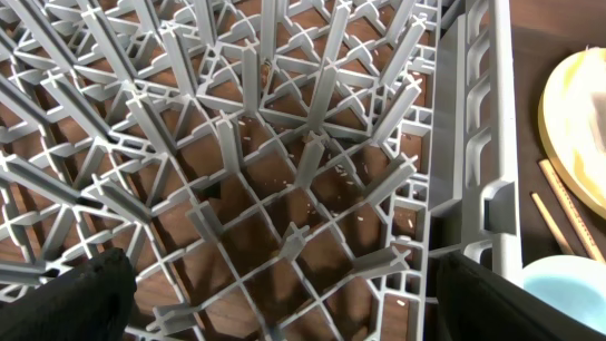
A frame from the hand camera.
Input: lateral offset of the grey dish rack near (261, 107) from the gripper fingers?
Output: Close to 0.020 meters to the left.
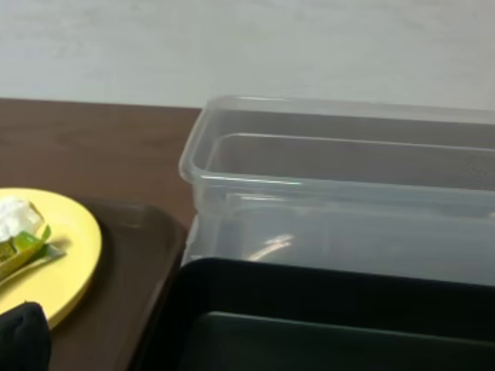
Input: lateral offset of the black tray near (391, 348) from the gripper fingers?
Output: Close to 0.076 meters to the right.
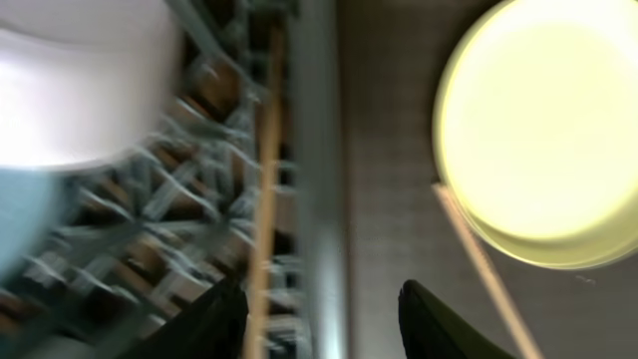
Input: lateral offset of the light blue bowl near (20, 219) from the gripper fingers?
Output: Close to 0.128 meters to the left.
